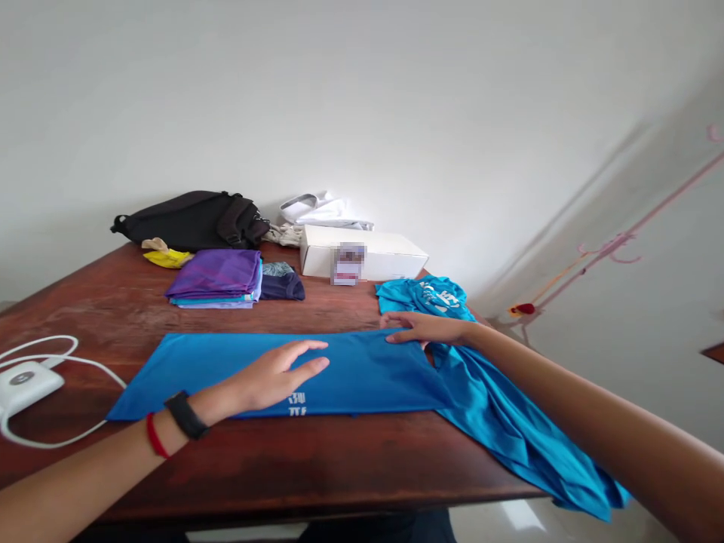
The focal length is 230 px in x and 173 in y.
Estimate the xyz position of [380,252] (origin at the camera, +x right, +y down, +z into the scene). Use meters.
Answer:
(0.046, -0.070, 0.663)

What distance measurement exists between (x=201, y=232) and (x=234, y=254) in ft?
0.522

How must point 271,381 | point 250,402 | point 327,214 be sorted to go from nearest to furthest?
point 250,402 < point 271,381 < point 327,214

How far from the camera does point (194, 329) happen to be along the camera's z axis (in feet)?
1.231

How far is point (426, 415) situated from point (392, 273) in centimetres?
42.4

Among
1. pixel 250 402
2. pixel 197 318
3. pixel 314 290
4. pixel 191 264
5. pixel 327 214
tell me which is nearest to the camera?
pixel 250 402

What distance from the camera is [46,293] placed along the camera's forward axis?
35.2 cm

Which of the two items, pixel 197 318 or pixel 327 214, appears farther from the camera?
pixel 327 214

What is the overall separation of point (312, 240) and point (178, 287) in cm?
35.3

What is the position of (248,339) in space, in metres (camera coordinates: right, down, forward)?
(-0.198, 0.158, 0.378)

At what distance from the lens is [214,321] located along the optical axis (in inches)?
16.01

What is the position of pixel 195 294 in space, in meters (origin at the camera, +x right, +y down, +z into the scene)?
(-0.323, 0.059, 0.397)

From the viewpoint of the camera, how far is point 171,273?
0.506 m

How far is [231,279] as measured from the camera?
1.510ft

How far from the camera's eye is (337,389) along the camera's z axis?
0.349 metres

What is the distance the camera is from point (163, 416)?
7.44 inches

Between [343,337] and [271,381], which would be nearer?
[271,381]

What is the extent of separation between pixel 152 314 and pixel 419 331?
498 millimetres

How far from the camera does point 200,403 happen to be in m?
0.205

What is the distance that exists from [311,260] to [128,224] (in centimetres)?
55.2

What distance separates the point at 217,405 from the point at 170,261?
0.510 metres

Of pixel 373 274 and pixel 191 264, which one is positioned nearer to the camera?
pixel 191 264

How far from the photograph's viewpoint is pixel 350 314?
539 mm
